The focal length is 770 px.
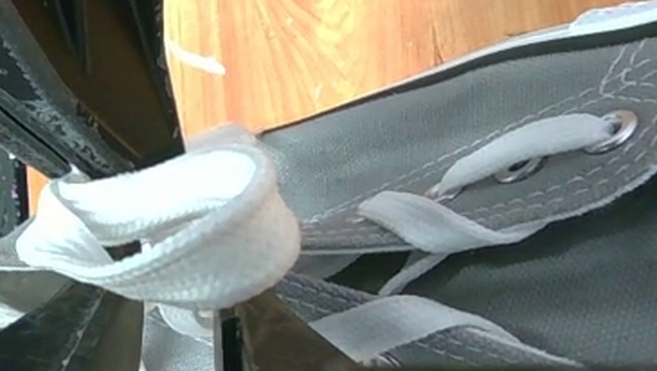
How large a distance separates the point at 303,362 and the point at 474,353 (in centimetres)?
5.4

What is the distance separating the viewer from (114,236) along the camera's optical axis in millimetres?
110

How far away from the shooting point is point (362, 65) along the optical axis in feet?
0.714

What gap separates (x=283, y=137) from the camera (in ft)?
0.637

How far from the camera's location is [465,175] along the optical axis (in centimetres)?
14.9

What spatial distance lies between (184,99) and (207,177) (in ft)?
0.537

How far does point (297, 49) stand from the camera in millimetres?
232

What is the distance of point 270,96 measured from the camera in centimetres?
23.8

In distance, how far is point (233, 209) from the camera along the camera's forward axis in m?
0.098

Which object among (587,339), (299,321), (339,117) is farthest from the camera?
(339,117)

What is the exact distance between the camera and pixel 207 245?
9.8 cm

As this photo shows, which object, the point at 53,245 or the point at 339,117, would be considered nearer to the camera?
the point at 53,245

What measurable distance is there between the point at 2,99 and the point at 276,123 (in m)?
0.133

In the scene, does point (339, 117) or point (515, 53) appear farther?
point (339, 117)

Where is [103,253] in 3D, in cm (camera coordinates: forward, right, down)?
(11.2, -3.4, 1.0)

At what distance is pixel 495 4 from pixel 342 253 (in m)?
0.079

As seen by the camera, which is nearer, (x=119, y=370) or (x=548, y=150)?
(x=119, y=370)

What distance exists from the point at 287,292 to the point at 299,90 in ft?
0.308

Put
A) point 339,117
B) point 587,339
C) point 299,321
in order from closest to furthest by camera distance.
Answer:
point 299,321 < point 587,339 < point 339,117

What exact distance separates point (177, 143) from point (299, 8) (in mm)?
108

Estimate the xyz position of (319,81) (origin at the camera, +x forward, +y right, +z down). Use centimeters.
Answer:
(22.7, -0.3, -3.0)

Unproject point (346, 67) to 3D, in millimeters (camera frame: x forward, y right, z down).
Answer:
(221, 4, -33)

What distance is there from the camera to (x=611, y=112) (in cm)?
14.2
